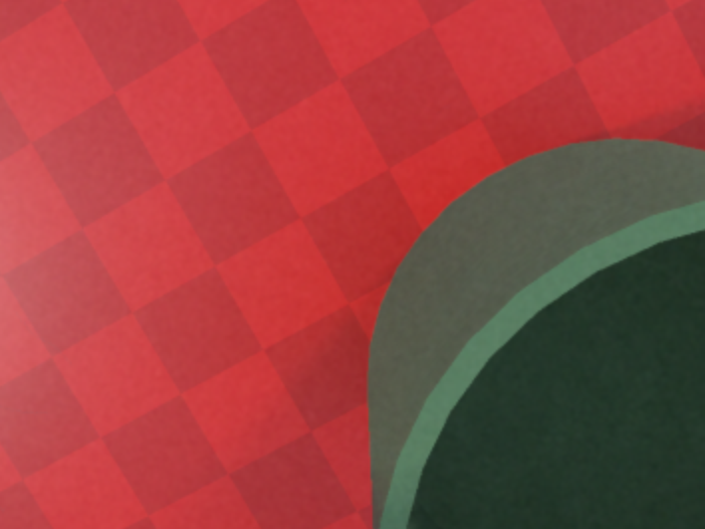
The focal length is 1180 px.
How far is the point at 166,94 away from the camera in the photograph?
220 mm

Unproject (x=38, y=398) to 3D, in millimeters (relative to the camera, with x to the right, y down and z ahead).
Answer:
(-62, 26, 229)

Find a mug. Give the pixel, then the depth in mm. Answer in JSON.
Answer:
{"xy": [674, 492], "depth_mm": 227}

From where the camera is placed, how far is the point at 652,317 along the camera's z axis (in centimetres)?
22.2

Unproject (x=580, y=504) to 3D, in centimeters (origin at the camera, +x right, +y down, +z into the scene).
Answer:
(4.3, 4.6, 22.8)

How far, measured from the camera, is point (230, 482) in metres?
0.23

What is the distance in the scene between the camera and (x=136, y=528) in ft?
0.76

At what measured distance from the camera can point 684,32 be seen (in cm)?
21.8

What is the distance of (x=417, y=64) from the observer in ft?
0.72

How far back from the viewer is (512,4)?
0.713 ft

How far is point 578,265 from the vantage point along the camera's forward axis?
13.1cm
